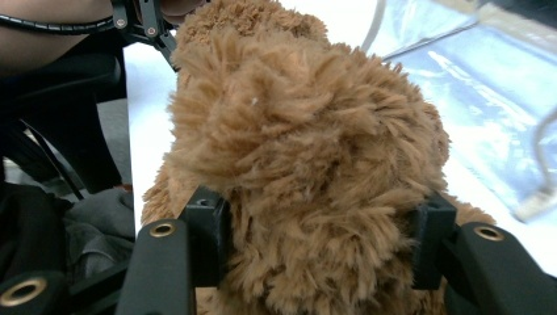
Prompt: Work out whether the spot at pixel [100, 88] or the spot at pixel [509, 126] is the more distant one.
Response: The spot at pixel [100, 88].

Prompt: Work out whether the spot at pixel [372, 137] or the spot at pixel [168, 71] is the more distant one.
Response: The spot at pixel [168, 71].

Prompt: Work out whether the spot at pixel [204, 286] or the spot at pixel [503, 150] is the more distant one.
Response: The spot at pixel [503, 150].

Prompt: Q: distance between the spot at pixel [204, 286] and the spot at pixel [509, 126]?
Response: 12.7 inches.

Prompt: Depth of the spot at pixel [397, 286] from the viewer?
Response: 3.2 inches.

